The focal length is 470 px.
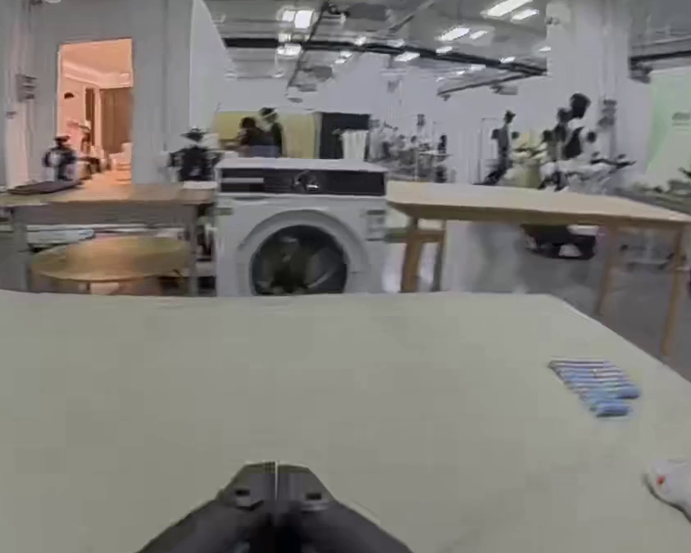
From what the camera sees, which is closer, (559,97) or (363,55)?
(559,97)

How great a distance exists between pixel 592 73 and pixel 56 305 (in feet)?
22.884

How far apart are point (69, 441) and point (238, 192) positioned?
1.107m

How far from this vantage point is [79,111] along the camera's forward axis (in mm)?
5573

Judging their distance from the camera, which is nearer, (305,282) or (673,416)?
(673,416)

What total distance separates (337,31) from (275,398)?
27.869 feet

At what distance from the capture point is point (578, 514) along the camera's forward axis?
0.446 m

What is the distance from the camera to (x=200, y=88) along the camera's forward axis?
20.749 feet

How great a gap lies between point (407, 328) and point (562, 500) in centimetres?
52.3

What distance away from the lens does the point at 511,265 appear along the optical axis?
397.7 centimetres

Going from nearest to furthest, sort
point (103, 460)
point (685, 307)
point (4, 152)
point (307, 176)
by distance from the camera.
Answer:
point (103, 460), point (307, 176), point (685, 307), point (4, 152)

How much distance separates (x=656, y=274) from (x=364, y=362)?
4.239 m

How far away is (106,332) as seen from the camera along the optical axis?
2.670 feet

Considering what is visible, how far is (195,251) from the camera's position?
183.4 centimetres

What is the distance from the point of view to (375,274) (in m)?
1.657

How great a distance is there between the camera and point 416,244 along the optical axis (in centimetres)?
173.3

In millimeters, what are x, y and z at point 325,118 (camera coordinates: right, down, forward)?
(-309, -2721, 7741)

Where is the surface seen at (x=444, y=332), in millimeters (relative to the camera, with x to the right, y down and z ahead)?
(206, 114, 949)

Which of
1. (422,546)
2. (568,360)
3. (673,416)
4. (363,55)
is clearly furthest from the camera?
(363,55)

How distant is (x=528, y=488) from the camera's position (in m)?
0.493

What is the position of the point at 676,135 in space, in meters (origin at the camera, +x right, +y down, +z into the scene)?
(3.592, -1.437, 4.087)

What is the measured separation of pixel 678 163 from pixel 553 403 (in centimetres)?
486.2

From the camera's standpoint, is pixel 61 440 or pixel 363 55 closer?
pixel 61 440
